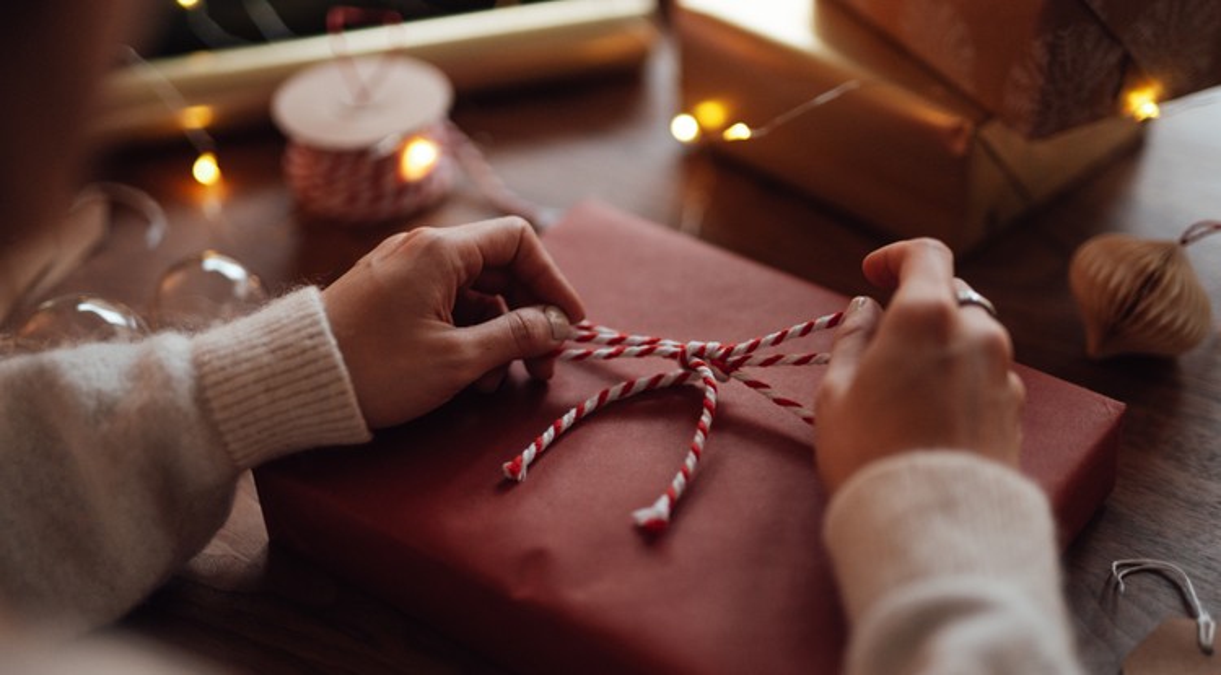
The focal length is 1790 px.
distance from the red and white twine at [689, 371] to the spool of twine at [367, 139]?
roughly 23.0 cm

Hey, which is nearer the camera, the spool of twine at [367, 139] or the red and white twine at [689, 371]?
the red and white twine

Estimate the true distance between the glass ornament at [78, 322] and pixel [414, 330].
roughly 17.3 cm

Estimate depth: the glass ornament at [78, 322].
roughly 75.9 cm

